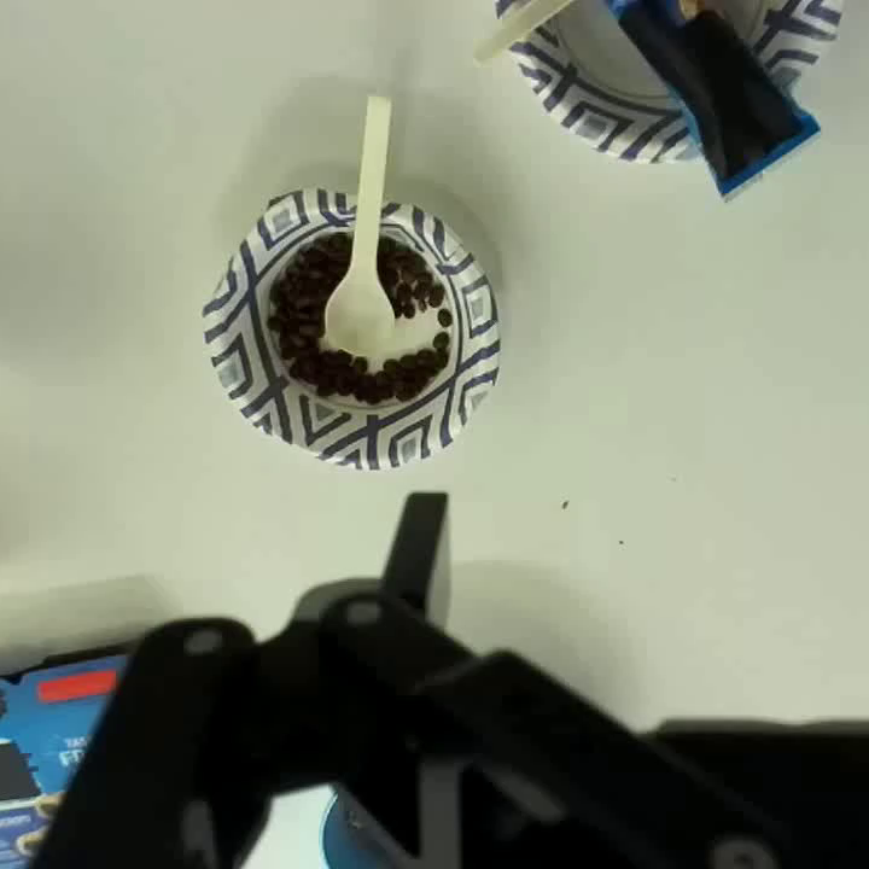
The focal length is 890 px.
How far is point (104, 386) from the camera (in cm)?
50.1
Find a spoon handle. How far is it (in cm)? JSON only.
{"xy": [380, 110], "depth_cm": 38.5}
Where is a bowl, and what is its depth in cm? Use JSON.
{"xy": [359, 436], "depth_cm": 48.7}
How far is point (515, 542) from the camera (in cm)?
54.4
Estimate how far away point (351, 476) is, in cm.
52.4
